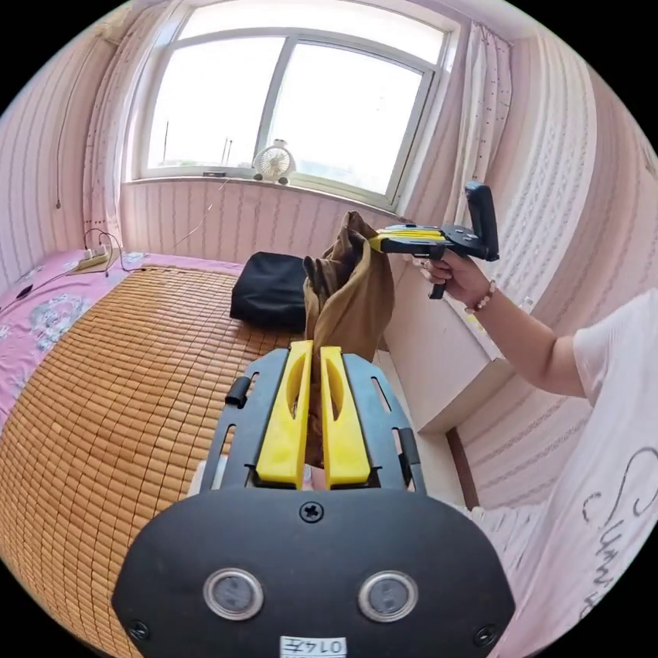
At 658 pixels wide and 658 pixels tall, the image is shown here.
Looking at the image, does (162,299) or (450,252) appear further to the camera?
(162,299)

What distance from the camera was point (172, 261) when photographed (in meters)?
0.82

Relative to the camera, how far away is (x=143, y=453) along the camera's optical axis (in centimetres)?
26.5

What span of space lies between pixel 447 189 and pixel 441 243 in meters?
1.36

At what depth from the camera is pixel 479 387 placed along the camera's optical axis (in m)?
0.81

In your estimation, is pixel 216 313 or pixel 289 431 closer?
pixel 289 431

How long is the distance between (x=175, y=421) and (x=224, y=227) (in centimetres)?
132.6

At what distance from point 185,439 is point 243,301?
0.37 metres

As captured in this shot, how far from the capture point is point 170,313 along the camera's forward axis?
22.51 inches

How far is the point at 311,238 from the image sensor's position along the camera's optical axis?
53.94 inches

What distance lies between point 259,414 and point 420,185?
1.57 m

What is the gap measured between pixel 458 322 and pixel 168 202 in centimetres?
190.1

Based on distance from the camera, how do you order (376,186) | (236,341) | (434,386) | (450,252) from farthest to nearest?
(376,186)
(434,386)
(236,341)
(450,252)

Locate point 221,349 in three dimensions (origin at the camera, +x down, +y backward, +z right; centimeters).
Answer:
(5.0, -52.0, -27.8)

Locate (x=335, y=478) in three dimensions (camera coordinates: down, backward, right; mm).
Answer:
(45, -57, 2)

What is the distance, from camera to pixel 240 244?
4.446 ft

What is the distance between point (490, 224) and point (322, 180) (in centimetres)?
133.9

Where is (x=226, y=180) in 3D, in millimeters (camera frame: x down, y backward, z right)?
(-938, -1090, -627)

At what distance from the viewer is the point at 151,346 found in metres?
0.46

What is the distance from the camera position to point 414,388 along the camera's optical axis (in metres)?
1.19

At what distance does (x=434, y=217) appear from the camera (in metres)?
1.29

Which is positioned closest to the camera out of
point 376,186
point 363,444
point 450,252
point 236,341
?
point 363,444

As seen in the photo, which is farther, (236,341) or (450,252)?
(236,341)
